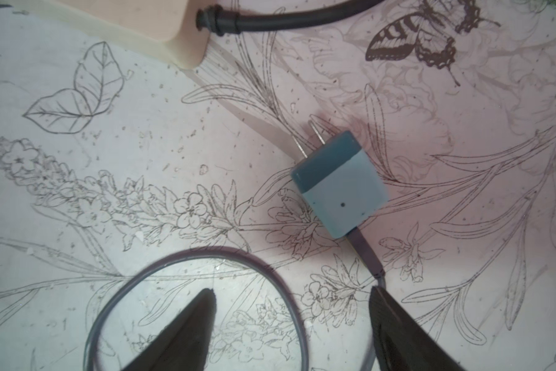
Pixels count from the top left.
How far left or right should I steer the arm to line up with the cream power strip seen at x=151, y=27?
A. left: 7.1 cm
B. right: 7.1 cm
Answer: A
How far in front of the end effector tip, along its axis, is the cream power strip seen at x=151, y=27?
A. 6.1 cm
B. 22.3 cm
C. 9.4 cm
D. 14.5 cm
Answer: A
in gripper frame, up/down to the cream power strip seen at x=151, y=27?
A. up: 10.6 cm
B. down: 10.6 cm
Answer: A
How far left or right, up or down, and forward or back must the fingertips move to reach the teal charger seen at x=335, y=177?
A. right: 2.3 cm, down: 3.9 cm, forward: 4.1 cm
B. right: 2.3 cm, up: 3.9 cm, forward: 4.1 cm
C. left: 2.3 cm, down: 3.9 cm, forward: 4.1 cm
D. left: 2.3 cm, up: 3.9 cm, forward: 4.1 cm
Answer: B
